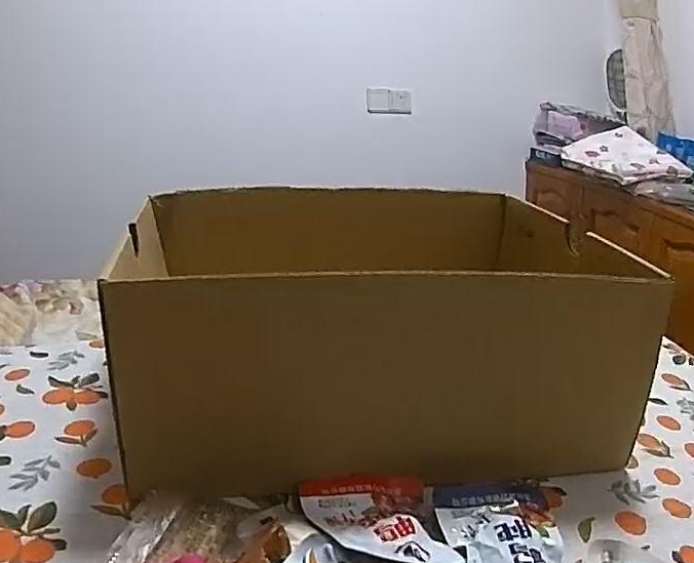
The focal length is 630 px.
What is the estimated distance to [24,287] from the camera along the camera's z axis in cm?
131.7

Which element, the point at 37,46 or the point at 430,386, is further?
the point at 37,46

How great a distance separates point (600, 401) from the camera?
34.1 centimetres

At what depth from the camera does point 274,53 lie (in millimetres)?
2135

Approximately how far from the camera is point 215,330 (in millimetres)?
281

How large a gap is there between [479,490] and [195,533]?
147mm

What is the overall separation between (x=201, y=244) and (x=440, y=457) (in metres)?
0.268

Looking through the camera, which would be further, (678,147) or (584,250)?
(678,147)

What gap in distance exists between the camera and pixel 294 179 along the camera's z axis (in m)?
2.292

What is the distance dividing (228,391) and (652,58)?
2303mm

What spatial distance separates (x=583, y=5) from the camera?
2361 mm

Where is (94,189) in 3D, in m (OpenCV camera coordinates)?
(-0.865, -0.350, 2.096)

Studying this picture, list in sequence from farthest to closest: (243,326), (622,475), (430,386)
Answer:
(622,475), (430,386), (243,326)

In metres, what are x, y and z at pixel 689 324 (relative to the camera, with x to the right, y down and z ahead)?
(1.008, 0.066, 1.642)

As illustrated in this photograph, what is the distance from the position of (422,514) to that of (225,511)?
104 millimetres

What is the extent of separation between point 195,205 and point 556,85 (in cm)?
232.0

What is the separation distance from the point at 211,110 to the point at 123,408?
199.4 centimetres

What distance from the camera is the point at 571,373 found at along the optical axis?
0.329 m

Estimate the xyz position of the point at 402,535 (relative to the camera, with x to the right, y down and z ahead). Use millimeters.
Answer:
(29, 111, 267)

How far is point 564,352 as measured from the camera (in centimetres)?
32.3

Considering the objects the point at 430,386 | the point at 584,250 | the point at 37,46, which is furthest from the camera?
the point at 37,46

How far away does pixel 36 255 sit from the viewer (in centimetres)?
209.6
